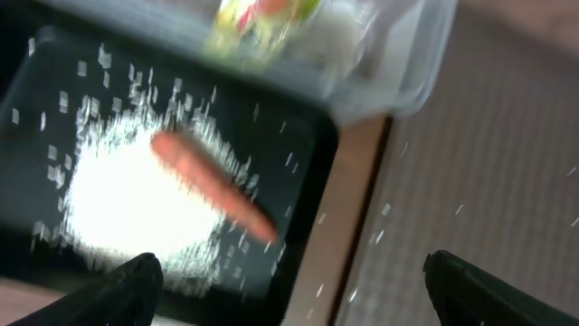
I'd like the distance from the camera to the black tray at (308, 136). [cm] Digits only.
27.2
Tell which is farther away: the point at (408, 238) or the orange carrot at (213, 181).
point at (408, 238)
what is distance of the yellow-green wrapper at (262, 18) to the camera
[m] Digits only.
0.221
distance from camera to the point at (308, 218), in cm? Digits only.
24.7
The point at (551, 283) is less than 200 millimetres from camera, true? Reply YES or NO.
NO
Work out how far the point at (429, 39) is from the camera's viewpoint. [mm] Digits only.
202
